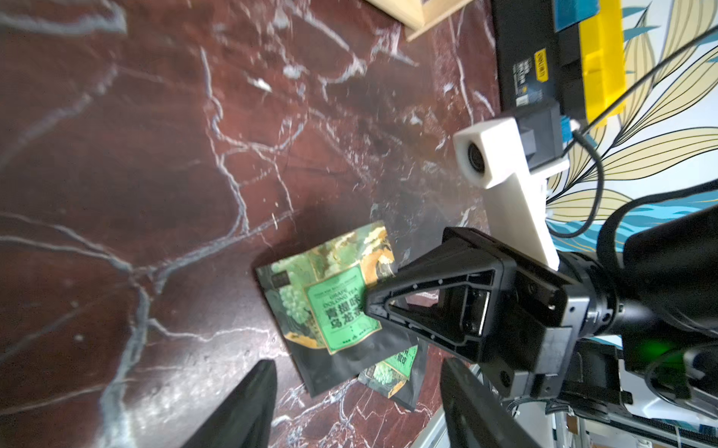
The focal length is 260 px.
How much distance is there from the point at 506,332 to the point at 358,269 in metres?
0.09

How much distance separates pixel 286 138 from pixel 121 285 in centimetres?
11.2

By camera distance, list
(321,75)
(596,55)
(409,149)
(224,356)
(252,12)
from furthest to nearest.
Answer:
(596,55) > (409,149) > (321,75) > (252,12) > (224,356)

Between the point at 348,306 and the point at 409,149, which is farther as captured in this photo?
the point at 409,149

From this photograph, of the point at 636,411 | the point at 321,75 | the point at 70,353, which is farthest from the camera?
the point at 636,411

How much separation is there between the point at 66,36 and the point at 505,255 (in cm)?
22.6

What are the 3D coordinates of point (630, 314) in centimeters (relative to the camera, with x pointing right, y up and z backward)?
(17.2, -5.4, -16.2)

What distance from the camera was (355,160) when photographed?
215 mm

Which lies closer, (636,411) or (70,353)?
(70,353)

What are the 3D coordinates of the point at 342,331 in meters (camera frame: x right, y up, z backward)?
(-0.010, -0.062, -0.157)

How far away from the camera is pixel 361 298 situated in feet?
0.52

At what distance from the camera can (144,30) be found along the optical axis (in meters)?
0.12

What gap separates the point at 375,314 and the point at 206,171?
0.400 feet

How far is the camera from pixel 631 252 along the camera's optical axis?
154 millimetres

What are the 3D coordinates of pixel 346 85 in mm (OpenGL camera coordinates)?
(-11, 107, -211)

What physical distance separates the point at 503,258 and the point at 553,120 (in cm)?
7.3

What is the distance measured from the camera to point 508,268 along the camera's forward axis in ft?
0.48

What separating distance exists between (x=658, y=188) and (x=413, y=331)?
0.68 metres

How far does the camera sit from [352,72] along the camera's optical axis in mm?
218

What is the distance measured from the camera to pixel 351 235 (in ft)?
0.49

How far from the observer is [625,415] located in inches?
12.37

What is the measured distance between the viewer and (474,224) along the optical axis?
0.40 metres

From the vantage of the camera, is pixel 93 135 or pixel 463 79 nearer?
pixel 93 135
